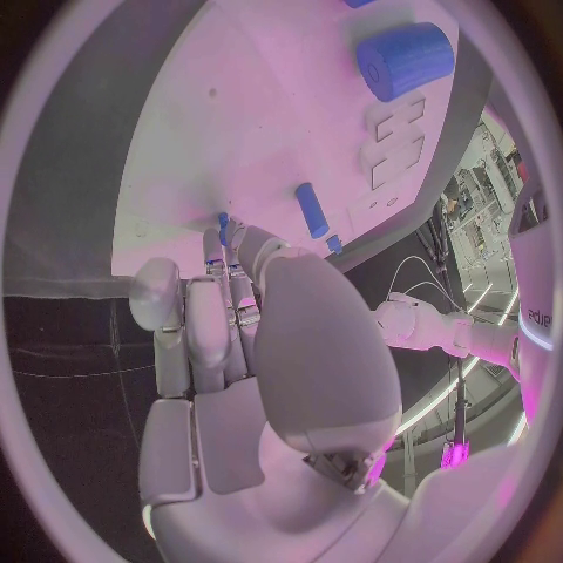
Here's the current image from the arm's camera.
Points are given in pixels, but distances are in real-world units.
Checking: how far is the spot at pixel x=325, y=207 from the spot at pixel x=368, y=271?
0.652 m
I want to know how far the spot at pixel x=366, y=255 is from the spot at pixel x=155, y=246.
0.673 m
For the log: distance between the spot at pixel x=344, y=192 and the spot at pixel x=187, y=153?
0.169 m
Which is more close to camera, the spot at pixel x=344, y=192 or the spot at pixel x=155, y=246?
The spot at pixel x=155, y=246
Let me know the depth of the spot at pixel x=187, y=153.
0.079 m
Which is at a greater distance from the camera, the spot at pixel x=325, y=207 or the spot at pixel x=366, y=255?
The spot at pixel x=366, y=255
